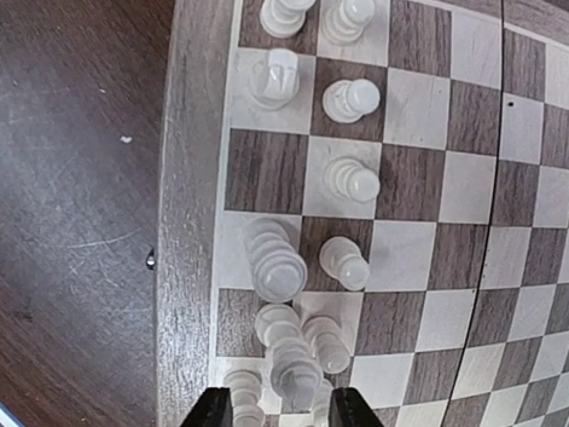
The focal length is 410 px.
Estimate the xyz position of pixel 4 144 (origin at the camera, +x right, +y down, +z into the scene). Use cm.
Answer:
(-12.7, -3.0, 15.4)

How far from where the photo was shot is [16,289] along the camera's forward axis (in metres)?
0.17

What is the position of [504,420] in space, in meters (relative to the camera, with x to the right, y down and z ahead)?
(0.130, 0.124, 0.199)

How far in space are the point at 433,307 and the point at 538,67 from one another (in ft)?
0.41

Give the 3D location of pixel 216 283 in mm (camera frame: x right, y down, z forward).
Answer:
(-26, 27, 156)

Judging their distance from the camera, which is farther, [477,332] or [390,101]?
[477,332]

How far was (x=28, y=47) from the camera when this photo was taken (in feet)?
0.49

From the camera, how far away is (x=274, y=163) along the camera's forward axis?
0.498ft

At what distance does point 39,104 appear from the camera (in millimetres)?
154

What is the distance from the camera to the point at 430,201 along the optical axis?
0.17 metres

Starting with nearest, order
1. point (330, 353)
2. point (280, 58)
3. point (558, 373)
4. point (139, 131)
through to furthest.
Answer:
point (280, 58) < point (330, 353) < point (139, 131) < point (558, 373)

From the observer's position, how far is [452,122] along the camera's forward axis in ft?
0.53

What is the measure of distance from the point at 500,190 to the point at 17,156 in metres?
0.22

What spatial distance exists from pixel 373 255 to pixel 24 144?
0.16 m

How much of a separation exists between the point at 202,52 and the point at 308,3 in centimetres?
4.7

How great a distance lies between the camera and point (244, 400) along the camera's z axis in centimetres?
15.4

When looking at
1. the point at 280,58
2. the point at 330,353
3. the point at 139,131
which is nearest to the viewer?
the point at 280,58

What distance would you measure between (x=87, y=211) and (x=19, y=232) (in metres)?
0.04

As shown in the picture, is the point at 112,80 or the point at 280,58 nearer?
the point at 280,58

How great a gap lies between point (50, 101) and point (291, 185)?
11.2 cm

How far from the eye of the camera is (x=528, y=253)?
0.18m

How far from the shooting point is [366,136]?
6.13 inches
